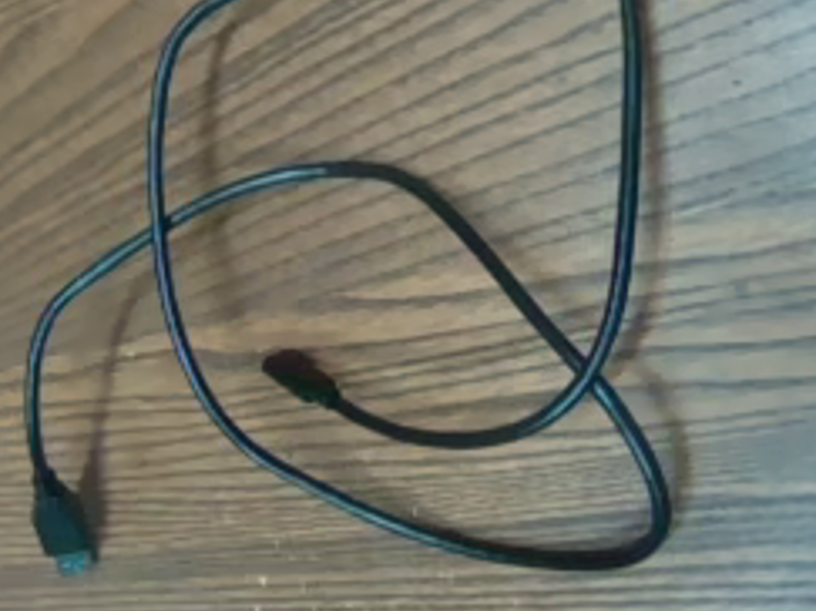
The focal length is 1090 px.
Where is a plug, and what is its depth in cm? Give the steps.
Pixel: (58, 511)
Edges: (47, 476), (74, 572)
Apparent size = √((74 - 47)² + (572 - 476)²) = 100 px
Physical size ≈ 3.6 cm
Distance from the camera = focal length · physical size / apparent size = 1090 · 3.6 / 100 = 39.2 cm
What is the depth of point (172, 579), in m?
0.37
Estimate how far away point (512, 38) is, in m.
0.30
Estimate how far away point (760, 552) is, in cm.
27.2
